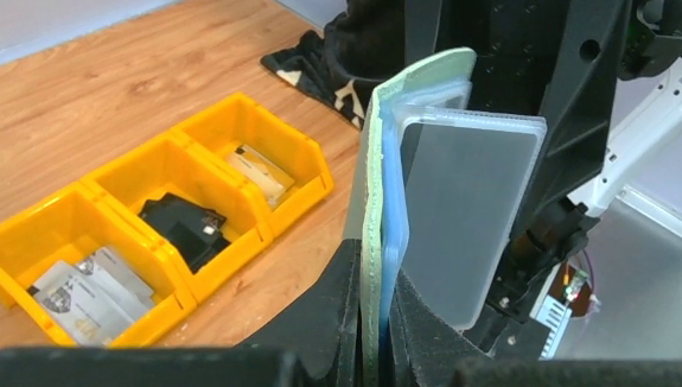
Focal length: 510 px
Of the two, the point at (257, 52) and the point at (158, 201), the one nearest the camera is the point at (158, 201).
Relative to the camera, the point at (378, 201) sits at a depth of 4.5 inches.
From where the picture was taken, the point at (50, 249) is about 22.3 inches away.
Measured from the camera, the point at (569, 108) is 7.8 inches away.
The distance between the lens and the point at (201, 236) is 24.3 inches.
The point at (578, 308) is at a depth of 26.4 inches.
